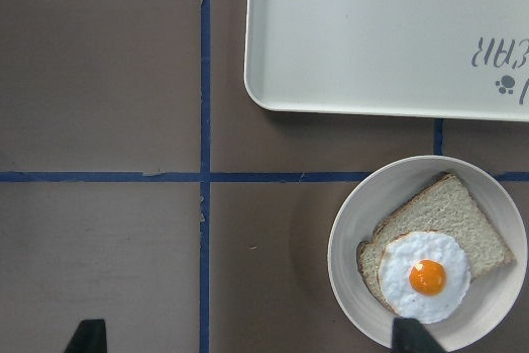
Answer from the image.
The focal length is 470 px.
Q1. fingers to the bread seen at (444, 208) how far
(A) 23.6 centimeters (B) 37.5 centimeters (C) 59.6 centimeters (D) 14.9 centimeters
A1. (B) 37.5 centimeters

